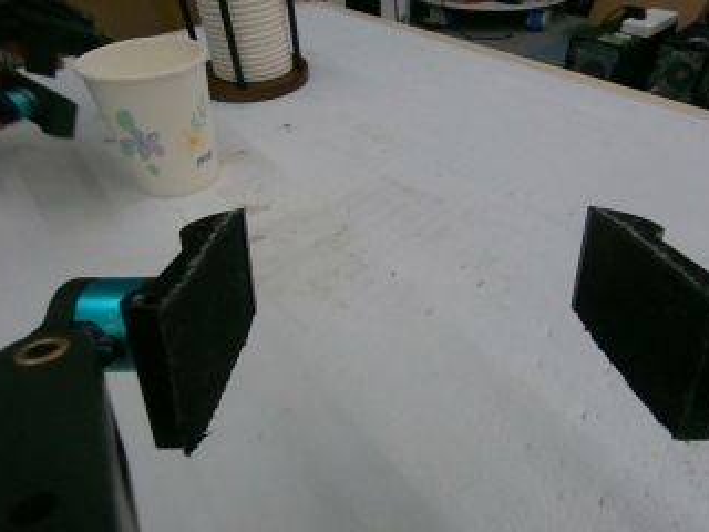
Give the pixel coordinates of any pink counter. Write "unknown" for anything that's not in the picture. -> unknown
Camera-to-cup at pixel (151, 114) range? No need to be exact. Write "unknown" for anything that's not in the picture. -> 27 cm
